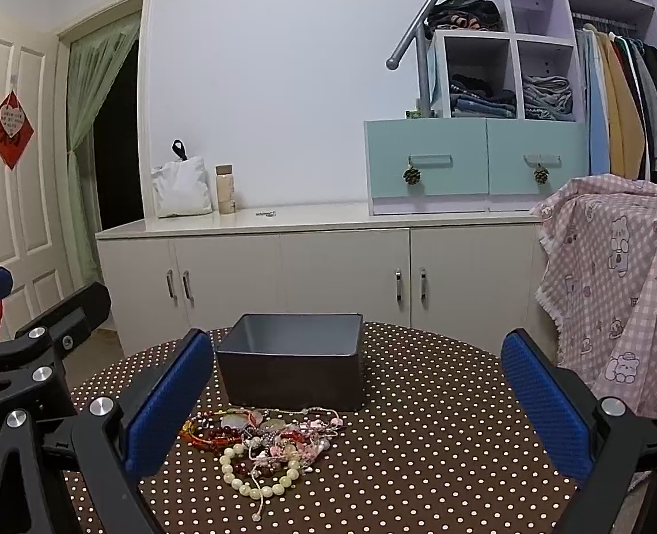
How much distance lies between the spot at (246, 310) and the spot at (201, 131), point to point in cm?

approximately 86cm

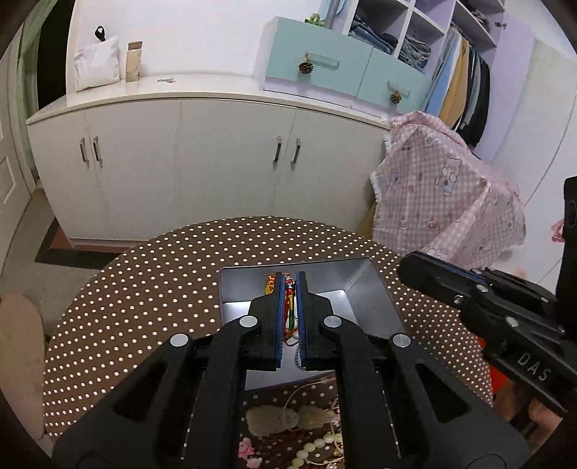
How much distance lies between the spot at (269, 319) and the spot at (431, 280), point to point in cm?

approximately 8cm

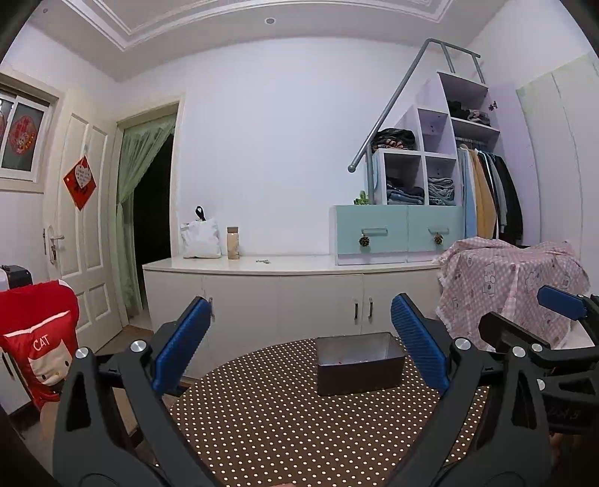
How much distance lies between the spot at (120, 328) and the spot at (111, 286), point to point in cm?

approximately 41cm

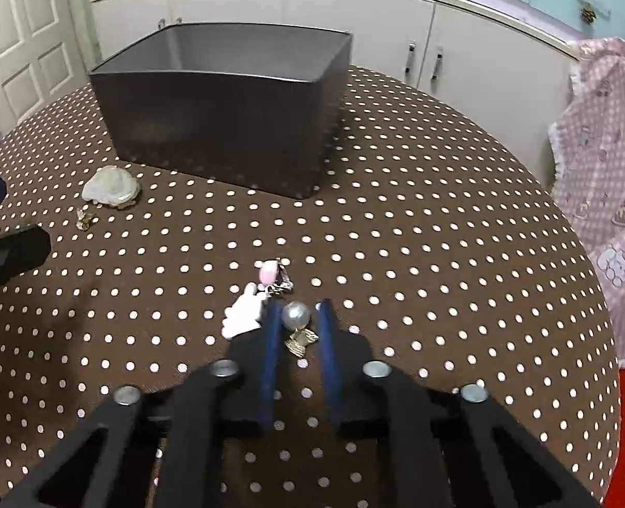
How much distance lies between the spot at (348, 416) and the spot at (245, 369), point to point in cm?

approximately 3cm

